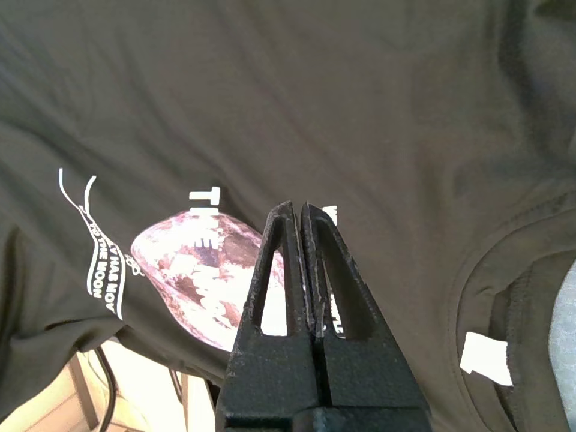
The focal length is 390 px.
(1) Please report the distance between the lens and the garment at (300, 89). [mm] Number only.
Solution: 211
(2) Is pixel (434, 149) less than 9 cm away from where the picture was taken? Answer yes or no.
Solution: No
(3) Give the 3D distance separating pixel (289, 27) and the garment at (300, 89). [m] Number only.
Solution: 0.032
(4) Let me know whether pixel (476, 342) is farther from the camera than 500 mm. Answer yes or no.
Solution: No
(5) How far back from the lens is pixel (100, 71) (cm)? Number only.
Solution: 25.6
